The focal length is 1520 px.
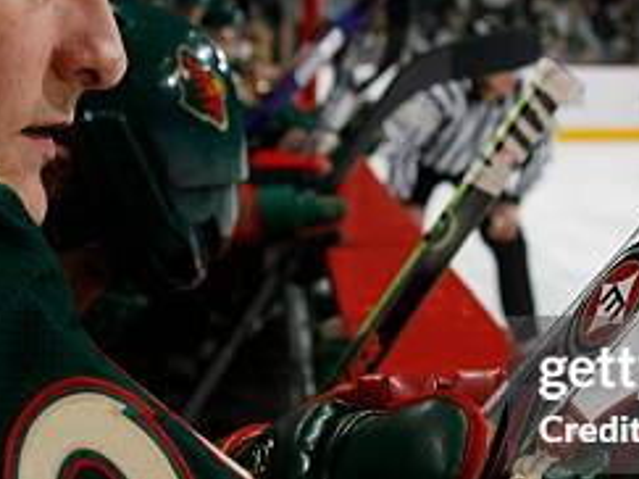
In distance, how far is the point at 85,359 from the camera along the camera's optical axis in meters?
0.51

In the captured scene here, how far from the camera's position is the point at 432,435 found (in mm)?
756

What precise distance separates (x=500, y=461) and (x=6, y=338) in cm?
35

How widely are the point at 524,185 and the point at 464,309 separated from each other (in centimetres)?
208

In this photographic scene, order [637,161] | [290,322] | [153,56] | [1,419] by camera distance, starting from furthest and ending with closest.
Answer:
[637,161]
[290,322]
[153,56]
[1,419]

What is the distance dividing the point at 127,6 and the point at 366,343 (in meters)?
0.51

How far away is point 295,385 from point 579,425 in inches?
78.2

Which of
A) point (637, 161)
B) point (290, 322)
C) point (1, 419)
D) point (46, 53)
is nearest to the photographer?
point (1, 419)

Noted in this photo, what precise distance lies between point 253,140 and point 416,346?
6.36 ft

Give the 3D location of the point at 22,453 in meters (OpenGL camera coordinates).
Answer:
(-0.09, -0.07, -0.48)

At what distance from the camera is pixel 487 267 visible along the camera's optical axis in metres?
4.57

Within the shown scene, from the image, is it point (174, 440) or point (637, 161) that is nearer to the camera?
point (174, 440)

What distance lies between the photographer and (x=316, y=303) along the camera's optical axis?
306 cm

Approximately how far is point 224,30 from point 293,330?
1.56 meters

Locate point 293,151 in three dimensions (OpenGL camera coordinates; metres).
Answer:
(-0.06, 0.21, -3.56)

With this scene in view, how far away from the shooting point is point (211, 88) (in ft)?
6.06

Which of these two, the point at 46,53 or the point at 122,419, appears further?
the point at 46,53

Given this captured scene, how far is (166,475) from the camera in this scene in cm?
52

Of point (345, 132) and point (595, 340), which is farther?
point (345, 132)

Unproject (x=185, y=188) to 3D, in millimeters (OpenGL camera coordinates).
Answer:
(-159, 61, -1814)

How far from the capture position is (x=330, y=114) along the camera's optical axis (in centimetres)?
418

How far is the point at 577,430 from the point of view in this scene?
0.80 metres

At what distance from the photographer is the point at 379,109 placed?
10.7 ft
